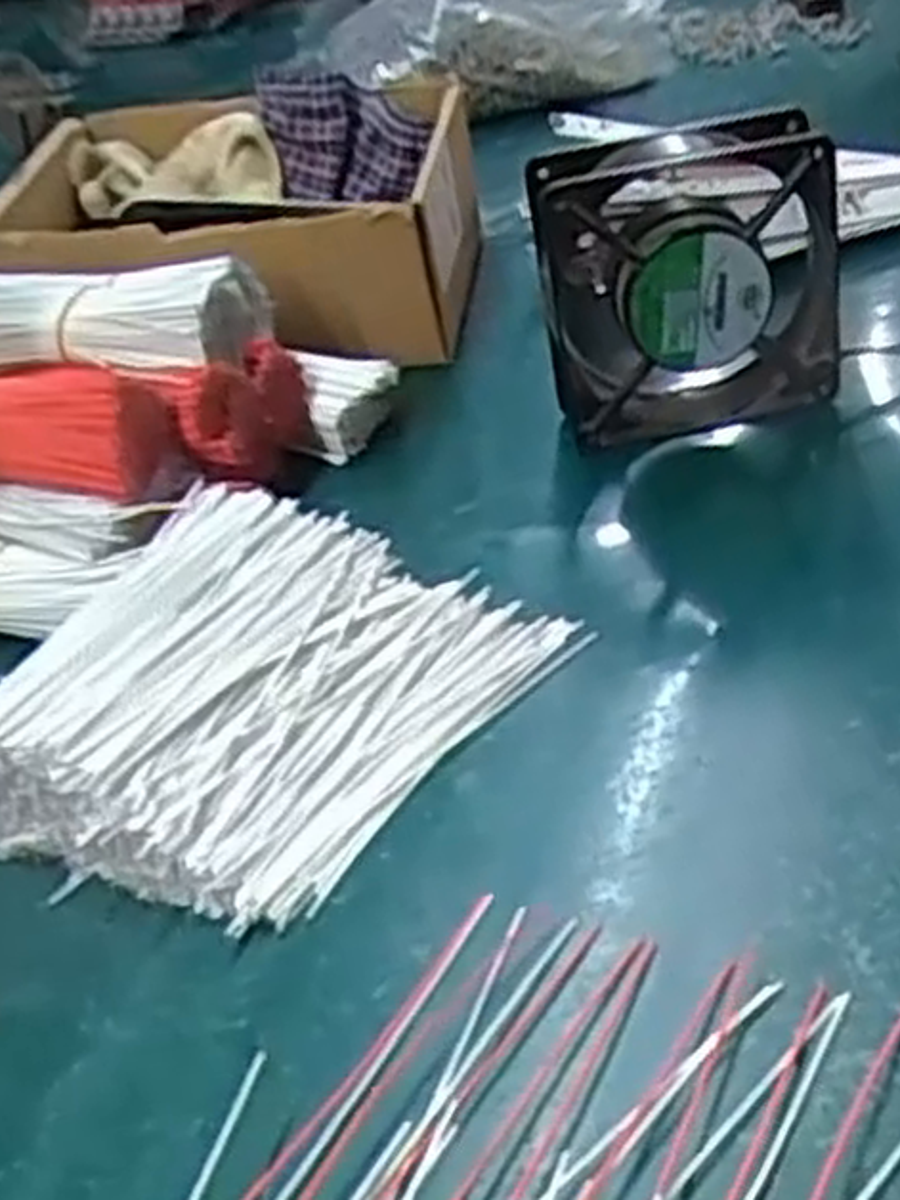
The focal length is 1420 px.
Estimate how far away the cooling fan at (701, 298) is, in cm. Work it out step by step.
Edge pixels: (688, 124), (686, 435)
Real span: about 13.1 cm
Span in the image = sqrt((688 - 686)^2 + (435 - 124)^2) = 311 px
Distance = focal length * real span / span in the image = 1420 * 13.1 / 311 = 59.8 cm
